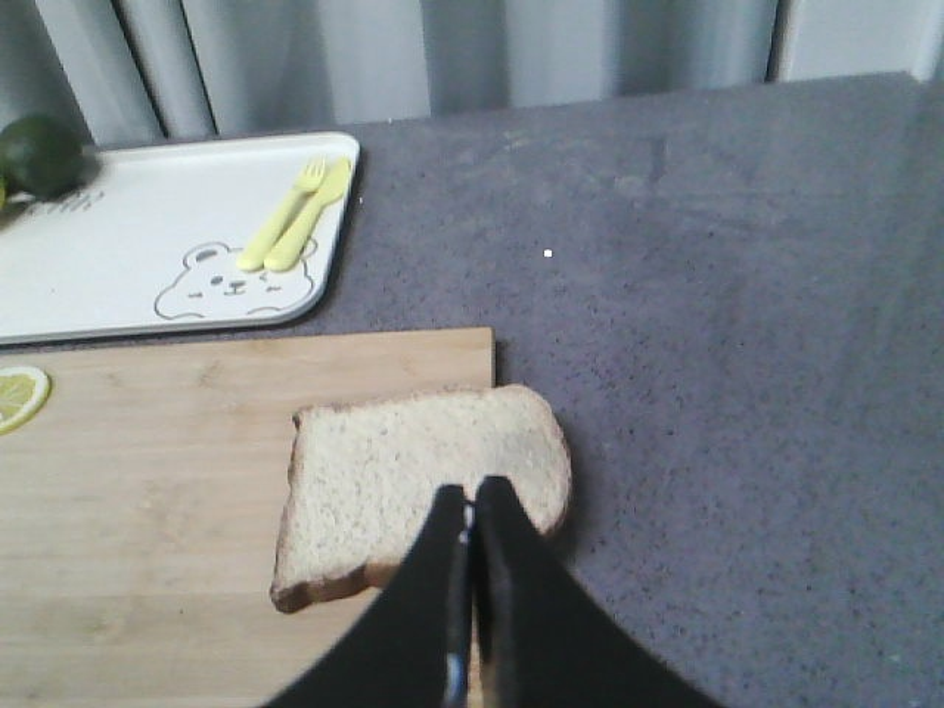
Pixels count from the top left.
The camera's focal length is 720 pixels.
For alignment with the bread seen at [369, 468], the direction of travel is left.
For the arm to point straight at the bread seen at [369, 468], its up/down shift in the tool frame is 11.4 cm down.
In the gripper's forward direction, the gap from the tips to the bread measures 21.2 cm.
